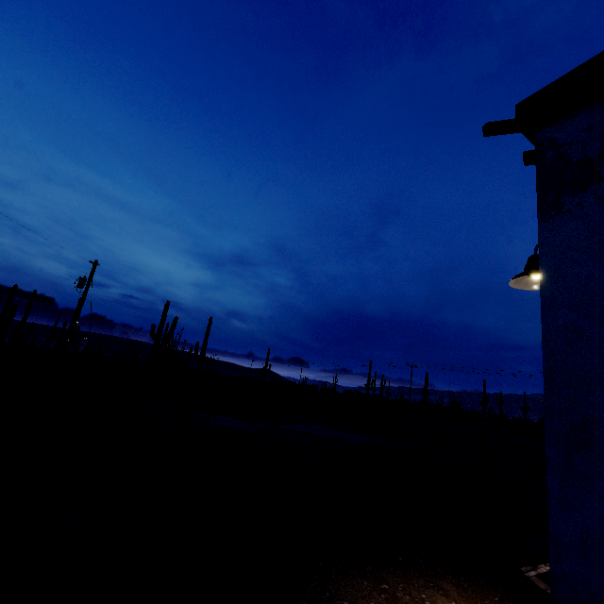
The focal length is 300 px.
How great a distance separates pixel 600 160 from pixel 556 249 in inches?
22.1

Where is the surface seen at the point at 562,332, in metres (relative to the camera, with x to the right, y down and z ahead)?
(1.51, 0.18, 1.75)

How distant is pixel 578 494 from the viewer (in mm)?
1526

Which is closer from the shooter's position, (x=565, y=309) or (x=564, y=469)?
(x=564, y=469)

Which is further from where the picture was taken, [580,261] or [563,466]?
[580,261]

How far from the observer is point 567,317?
1.75 meters

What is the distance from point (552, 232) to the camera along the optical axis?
1929 mm

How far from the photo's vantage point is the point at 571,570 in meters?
1.48

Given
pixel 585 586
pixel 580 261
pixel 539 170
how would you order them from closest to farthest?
pixel 585 586, pixel 580 261, pixel 539 170

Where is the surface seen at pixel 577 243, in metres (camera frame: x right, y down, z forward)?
(1.64, -0.35, 1.80)

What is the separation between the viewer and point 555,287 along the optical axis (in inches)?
72.4

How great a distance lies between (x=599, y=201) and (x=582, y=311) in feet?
2.18

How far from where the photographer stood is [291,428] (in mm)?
16391

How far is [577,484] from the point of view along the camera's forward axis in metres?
1.54

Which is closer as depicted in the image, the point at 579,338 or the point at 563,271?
the point at 579,338

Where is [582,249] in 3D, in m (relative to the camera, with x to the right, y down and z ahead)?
(1.65, -0.31, 1.77)

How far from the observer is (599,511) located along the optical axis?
4.75 ft

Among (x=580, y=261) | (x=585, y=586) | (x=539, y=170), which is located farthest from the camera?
(x=539, y=170)

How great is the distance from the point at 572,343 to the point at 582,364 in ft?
0.41

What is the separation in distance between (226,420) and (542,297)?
16.4 meters

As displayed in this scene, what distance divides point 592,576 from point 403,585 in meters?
2.90

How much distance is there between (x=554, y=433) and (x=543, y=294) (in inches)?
31.8

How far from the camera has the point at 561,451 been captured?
1.62m
